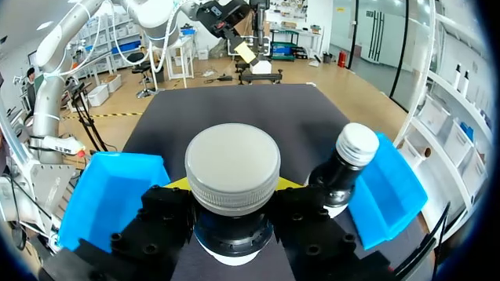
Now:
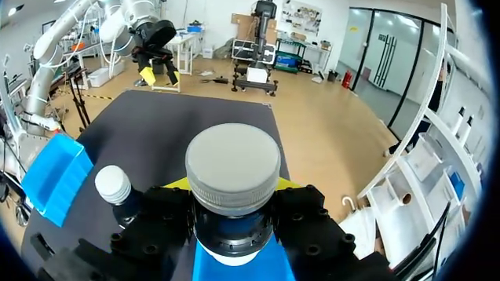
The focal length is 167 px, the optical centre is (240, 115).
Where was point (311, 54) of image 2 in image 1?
[304, 40]
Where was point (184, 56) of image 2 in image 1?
[181, 60]
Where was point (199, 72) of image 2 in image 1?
[201, 74]
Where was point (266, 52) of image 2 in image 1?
[264, 43]
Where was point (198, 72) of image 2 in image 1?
[200, 74]
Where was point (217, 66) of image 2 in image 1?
[216, 65]
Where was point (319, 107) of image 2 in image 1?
[324, 88]
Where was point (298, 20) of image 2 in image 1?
[286, 9]
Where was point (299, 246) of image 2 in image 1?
on the gripper
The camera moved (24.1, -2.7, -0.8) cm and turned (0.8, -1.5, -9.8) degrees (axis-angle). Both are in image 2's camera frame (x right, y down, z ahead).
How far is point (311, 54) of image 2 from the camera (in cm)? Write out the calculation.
In image 1: (304, 40)
Lens distortion: too large to triangulate
Depth by eye ≈ 402.7 cm
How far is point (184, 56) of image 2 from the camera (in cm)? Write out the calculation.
In image 1: (181, 60)
Lens distortion: too large to triangulate
Depth by eye ≈ 285.7 cm
